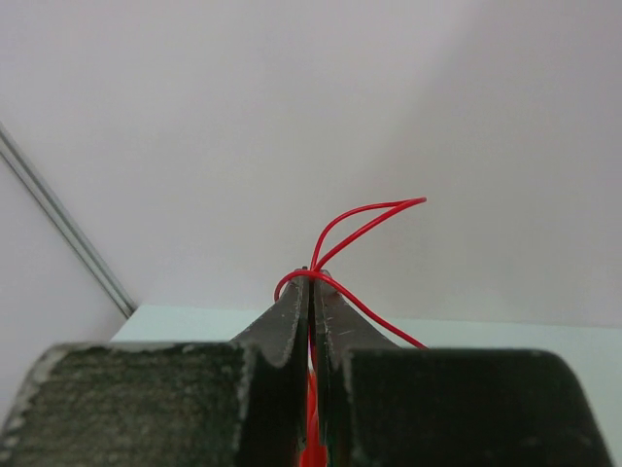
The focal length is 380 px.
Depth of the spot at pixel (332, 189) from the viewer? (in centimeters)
58 centimeters

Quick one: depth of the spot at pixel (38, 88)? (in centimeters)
63 centimeters

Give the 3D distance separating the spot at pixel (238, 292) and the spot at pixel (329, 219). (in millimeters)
311 millimeters

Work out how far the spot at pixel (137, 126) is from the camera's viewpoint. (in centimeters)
62 centimeters

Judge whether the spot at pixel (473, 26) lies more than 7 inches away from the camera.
Yes

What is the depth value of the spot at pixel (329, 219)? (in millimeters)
615 millimeters

